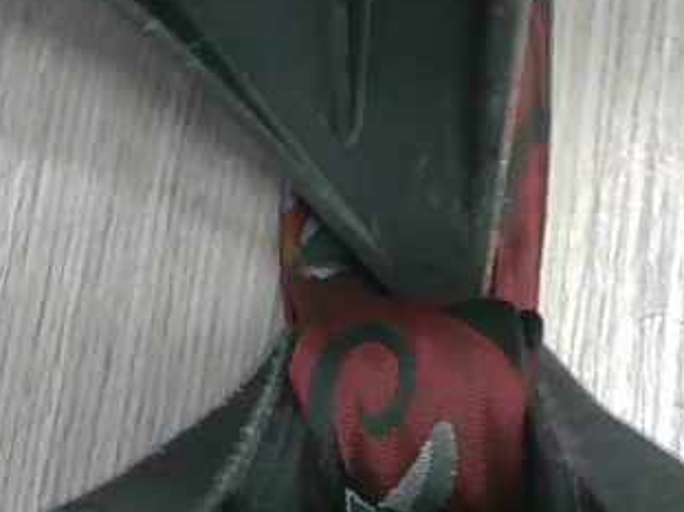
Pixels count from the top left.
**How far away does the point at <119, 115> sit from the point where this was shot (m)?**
Roughly 0.164 m from the viewpoint.

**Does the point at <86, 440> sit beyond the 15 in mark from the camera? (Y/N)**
N

